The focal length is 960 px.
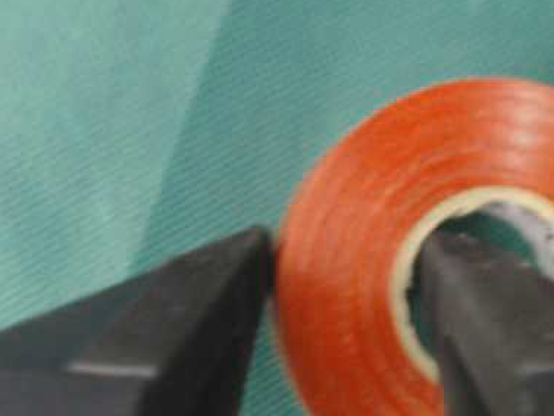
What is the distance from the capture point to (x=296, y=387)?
0.156 metres

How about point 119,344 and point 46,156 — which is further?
point 46,156

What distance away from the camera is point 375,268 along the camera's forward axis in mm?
158

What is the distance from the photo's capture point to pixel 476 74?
18.1 centimetres

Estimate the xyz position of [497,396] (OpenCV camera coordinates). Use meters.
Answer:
(0.023, 0.020, 0.099)

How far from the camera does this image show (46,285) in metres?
0.170

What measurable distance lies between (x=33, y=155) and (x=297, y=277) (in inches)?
2.08

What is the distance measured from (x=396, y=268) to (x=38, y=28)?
7.6 cm

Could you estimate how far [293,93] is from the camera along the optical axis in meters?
0.177

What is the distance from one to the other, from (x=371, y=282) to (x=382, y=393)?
0.060 ft

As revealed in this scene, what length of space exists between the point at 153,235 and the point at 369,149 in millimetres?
43

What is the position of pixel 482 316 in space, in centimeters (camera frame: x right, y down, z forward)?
(2.3, 1.2, 10.4)

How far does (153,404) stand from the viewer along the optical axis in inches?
3.61

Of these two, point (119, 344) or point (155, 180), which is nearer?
point (119, 344)

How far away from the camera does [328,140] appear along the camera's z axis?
6.98 inches

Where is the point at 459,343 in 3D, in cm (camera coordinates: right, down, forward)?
(2.3, 1.7, 11.9)

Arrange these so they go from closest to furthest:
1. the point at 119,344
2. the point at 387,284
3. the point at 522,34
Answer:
the point at 119,344 → the point at 387,284 → the point at 522,34

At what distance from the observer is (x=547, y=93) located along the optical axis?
162 millimetres

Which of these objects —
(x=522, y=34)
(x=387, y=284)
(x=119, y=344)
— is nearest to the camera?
(x=119, y=344)

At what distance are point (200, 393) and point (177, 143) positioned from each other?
0.223 feet

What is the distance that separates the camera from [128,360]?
9.3 centimetres

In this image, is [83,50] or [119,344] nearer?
[119,344]

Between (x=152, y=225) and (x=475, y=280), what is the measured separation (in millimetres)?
73
